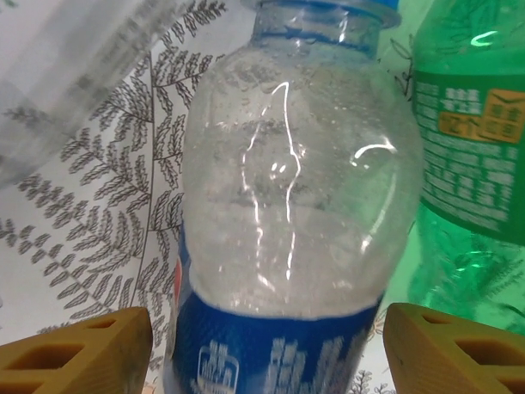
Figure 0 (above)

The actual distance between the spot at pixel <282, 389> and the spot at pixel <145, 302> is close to 7.6 cm.
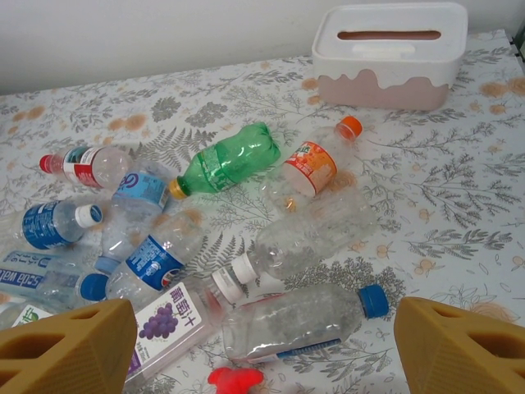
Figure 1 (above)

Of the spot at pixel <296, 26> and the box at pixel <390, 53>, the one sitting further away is the spot at pixel <296, 26>.
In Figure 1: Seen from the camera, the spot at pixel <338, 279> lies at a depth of 36.5 cm.
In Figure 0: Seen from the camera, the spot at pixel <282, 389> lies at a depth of 6.5 cm.
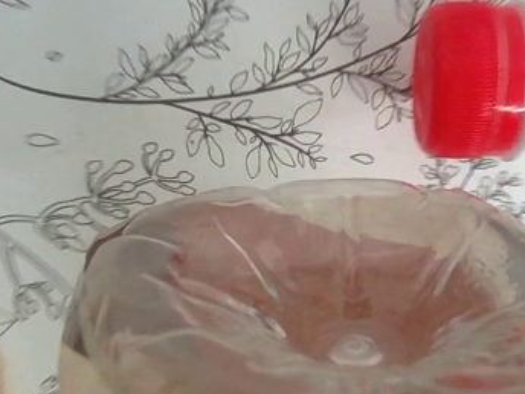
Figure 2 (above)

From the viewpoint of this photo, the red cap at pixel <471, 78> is 11.2 cm away.
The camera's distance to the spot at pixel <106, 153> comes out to 14.9 cm.
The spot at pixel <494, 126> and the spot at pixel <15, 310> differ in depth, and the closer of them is the spot at pixel <494, 126>.
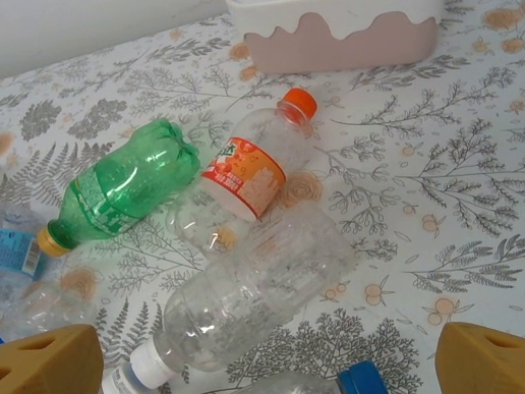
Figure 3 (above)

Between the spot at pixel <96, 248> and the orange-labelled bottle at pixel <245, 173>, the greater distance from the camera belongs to the spot at pixel <96, 248>.
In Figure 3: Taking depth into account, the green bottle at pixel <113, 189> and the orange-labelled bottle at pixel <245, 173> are 11.4 cm apart.
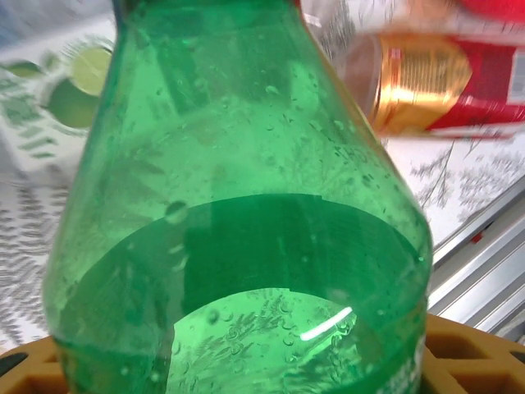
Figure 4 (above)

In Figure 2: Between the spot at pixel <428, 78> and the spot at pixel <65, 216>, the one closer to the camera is the spot at pixel <428, 78>.
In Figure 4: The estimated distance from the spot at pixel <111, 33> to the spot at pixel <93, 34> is 0.8 cm.
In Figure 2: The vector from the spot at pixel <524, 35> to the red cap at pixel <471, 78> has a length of 1.3 cm.
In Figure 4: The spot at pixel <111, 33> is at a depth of 14.8 cm.
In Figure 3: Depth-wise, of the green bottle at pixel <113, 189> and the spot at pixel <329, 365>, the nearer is the spot at pixel <329, 365>.
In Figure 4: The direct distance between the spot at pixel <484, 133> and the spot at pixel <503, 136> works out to 1.2 cm.
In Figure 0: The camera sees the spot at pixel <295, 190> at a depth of 6.8 cm.
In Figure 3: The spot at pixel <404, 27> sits 33.7 cm from the camera.
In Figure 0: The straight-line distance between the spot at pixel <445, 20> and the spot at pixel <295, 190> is 7.0 cm.
